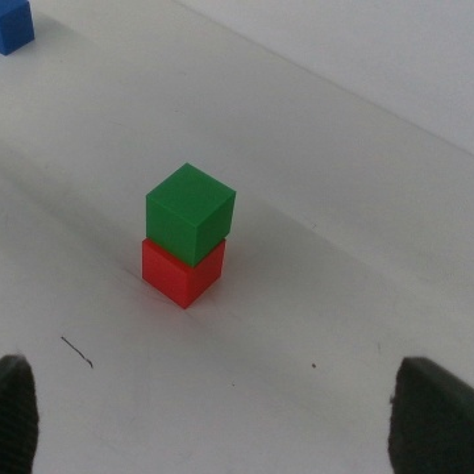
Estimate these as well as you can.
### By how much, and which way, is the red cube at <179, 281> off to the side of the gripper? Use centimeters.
1.0 to the left

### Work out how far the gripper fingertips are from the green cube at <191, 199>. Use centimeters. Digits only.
32.0

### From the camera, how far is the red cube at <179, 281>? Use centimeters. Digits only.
47.5

